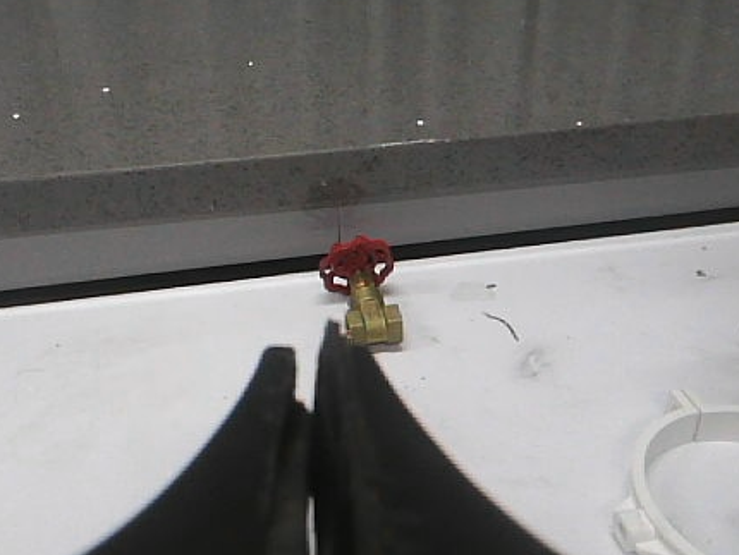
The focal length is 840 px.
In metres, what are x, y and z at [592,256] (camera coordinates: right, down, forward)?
(0.164, -0.016, 0.634)

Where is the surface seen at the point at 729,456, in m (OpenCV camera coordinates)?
(0.190, 0.093, 0.470)

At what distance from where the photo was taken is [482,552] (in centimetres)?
7.4

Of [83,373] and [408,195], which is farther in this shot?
[408,195]

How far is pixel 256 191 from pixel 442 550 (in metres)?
0.51

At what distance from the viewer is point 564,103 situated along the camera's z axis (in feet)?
2.07

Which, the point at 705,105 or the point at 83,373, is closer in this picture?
the point at 83,373

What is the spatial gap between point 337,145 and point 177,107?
143 mm

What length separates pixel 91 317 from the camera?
566 millimetres

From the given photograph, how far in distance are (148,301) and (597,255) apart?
0.33 metres

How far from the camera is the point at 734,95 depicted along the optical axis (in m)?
0.64

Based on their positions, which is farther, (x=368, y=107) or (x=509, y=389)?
(x=368, y=107)

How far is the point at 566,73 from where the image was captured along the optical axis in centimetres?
68.9

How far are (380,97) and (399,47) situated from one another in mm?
121

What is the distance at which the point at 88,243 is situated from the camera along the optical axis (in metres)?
0.57

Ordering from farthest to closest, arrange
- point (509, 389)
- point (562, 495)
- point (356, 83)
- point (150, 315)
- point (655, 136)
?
point (356, 83)
point (655, 136)
point (150, 315)
point (509, 389)
point (562, 495)

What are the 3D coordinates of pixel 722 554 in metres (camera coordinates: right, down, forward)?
(0.164, 0.128, 0.417)

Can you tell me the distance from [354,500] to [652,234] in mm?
618

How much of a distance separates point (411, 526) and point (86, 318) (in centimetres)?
52.4

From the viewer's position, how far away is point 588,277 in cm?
61.0

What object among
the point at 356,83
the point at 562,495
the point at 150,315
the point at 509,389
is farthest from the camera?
the point at 356,83

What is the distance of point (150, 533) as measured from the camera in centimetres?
7.5

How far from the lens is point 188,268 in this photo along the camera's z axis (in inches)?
23.60
